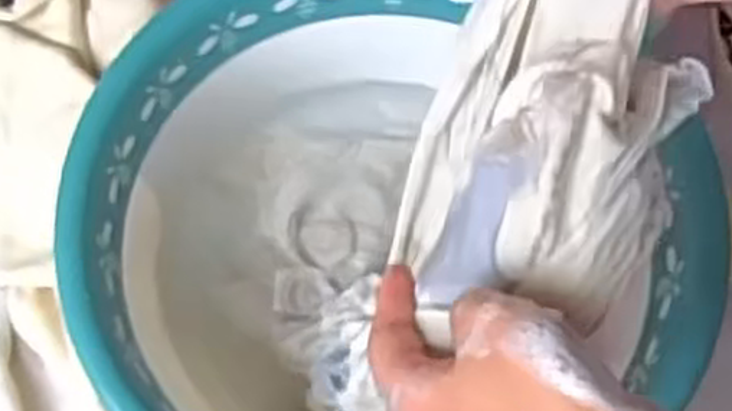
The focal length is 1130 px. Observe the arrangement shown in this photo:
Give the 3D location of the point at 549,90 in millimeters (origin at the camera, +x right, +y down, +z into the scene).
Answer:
(70, -44, 437)

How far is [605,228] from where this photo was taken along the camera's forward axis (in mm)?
435

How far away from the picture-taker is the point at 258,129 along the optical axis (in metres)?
0.787

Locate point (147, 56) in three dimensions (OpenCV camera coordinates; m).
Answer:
(-0.135, -0.092, 0.692)

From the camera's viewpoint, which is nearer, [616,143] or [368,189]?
[616,143]

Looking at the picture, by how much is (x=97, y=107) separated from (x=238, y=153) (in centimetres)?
12.9

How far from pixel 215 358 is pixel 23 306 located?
12.5cm

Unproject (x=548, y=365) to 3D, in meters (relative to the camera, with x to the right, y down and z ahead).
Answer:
(0.059, 0.052, 0.371)

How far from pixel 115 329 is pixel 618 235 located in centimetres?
31.7

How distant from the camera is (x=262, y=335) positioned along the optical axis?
727mm

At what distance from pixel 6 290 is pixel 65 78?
14.3cm

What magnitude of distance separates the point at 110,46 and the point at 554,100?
409 millimetres

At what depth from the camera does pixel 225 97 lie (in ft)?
2.572

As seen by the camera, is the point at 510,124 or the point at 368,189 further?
the point at 368,189

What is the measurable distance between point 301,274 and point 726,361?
0.284 m

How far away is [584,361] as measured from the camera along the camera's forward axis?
1.215ft

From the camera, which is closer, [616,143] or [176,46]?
[616,143]

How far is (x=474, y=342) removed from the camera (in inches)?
15.20

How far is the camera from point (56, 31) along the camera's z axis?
0.763 meters

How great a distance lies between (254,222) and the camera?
0.762 metres

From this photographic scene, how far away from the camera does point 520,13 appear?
0.480m
